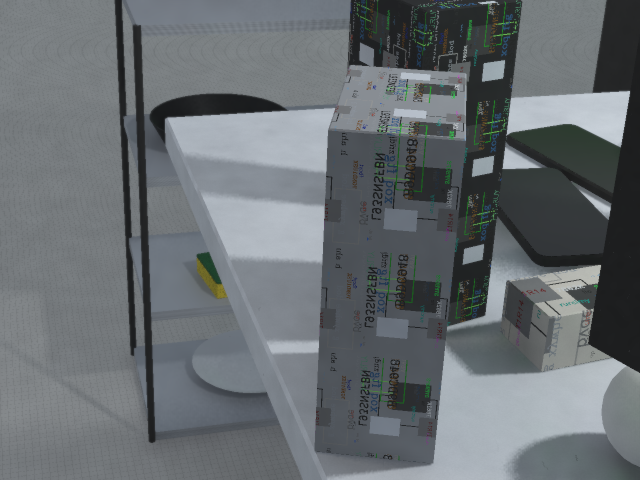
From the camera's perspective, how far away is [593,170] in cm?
89.6

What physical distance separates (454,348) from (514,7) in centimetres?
20.0

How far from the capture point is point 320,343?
531 mm

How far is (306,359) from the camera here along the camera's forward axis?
2.094ft

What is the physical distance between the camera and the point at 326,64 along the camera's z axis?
403.0 cm

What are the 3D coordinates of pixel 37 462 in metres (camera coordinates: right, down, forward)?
(-0.485, 0.382, 1.894)

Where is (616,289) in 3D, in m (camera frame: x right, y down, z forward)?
(0.112, 0.019, 0.417)

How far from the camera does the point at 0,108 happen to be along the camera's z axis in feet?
11.419

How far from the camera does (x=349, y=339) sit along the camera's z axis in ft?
1.733

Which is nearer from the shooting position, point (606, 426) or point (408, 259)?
point (408, 259)

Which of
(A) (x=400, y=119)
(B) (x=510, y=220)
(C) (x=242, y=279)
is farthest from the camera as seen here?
(B) (x=510, y=220)

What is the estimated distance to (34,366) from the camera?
2.162 meters

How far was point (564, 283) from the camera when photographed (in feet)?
2.153

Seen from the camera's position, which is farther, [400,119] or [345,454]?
[345,454]

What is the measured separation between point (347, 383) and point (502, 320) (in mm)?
163

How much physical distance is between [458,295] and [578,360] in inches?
3.19

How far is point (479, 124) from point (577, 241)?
7.40 inches

